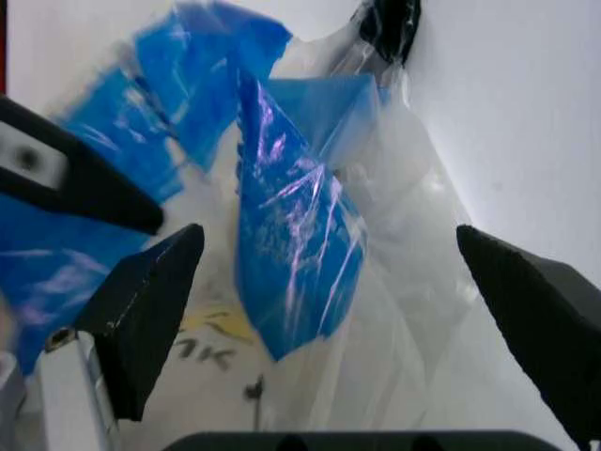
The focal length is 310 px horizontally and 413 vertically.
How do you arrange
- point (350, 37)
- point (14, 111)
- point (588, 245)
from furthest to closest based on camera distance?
point (350, 37)
point (588, 245)
point (14, 111)

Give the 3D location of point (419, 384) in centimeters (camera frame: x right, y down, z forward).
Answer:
(11.0, 10.4, 27.0)

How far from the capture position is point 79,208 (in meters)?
0.106

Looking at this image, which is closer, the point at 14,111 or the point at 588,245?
the point at 14,111

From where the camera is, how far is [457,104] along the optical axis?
9.40 inches

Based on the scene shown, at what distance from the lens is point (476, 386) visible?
9.99 inches

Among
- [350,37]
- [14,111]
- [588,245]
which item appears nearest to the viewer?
[14,111]

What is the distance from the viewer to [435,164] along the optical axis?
0.819 feet

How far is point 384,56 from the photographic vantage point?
0.247 meters

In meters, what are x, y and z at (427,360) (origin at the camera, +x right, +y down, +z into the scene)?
(0.116, 0.086, 0.265)

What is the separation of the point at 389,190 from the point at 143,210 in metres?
0.195

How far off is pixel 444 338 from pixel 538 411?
75mm

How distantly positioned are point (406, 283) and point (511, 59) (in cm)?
14.7

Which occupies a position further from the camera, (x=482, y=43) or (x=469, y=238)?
(x=482, y=43)

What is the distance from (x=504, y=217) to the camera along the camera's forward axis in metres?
0.230

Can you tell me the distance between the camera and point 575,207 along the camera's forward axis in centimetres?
20.8

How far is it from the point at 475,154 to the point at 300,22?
0.190 metres

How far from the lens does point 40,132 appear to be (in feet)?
0.312

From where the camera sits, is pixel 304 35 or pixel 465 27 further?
pixel 304 35

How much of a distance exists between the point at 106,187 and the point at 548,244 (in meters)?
0.276

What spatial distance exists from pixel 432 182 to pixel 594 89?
10.7cm

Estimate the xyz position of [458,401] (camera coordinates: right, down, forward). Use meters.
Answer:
(0.142, 0.113, 0.262)

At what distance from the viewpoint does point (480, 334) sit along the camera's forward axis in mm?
247
